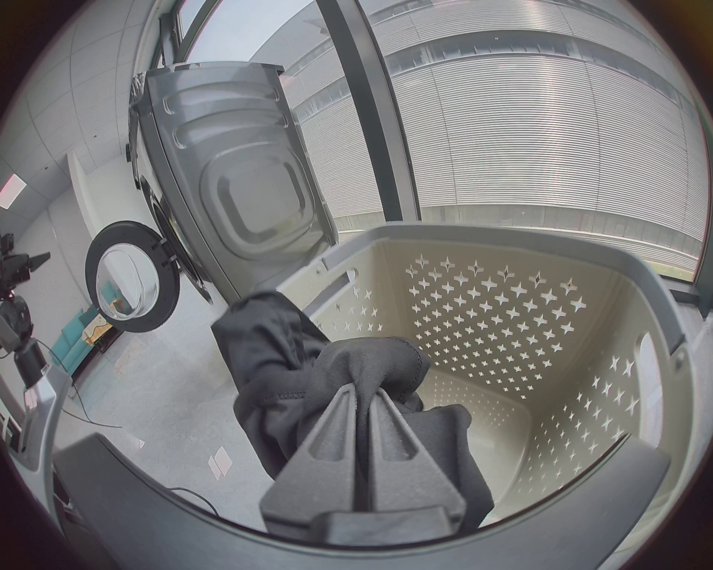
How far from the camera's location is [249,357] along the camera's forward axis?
12.0 centimetres

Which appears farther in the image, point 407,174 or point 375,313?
point 407,174

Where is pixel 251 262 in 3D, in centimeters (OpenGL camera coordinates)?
(-23.5, 5.0, -40.0)

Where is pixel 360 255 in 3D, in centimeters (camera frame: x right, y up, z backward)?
(0.6, 4.4, -29.1)

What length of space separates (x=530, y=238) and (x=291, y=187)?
0.508 meters

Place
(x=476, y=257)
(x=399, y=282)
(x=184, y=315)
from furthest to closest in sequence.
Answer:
1. (x=184, y=315)
2. (x=399, y=282)
3. (x=476, y=257)

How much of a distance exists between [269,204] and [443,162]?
1.840ft

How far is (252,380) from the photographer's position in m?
0.110

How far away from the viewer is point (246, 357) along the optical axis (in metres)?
0.120

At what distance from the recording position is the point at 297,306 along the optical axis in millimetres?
234

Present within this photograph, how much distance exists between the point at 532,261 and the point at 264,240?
0.490 m

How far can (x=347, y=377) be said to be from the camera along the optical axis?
0.294 ft

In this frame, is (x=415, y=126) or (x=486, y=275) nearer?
(x=486, y=275)

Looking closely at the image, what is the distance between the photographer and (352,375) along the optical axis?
8.6 centimetres

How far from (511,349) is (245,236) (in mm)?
546

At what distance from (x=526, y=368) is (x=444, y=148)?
2.116 ft

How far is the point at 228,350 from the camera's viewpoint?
12.7cm

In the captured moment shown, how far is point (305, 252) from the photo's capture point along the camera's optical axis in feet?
1.716

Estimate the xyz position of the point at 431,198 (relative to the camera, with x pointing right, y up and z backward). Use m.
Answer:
(0.280, 0.322, -0.659)

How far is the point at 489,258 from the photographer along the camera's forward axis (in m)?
0.211

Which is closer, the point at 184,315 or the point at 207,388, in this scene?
the point at 207,388

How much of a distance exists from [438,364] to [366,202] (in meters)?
0.670

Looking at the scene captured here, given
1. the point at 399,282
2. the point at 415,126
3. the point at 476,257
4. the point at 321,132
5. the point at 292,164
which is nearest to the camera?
the point at 476,257
